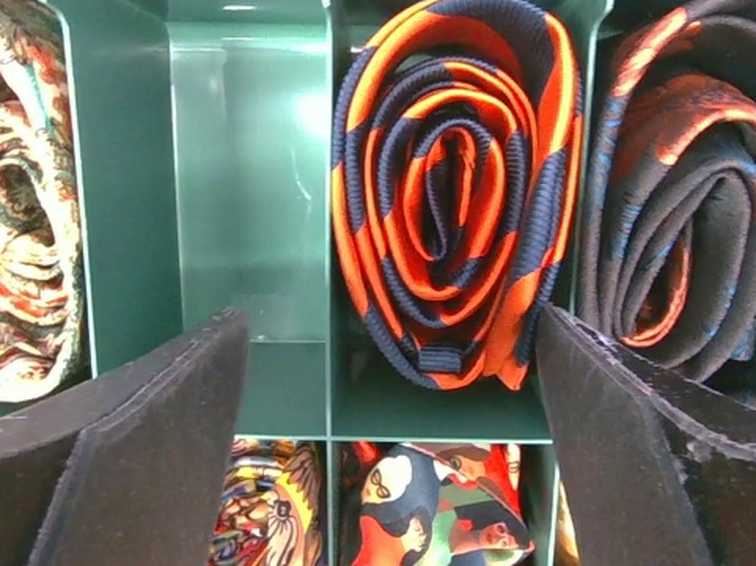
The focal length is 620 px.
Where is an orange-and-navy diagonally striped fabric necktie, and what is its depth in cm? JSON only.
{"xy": [458, 120], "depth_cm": 15.8}
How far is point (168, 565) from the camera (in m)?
0.094
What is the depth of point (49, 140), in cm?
14.4
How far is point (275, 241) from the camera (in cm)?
21.8
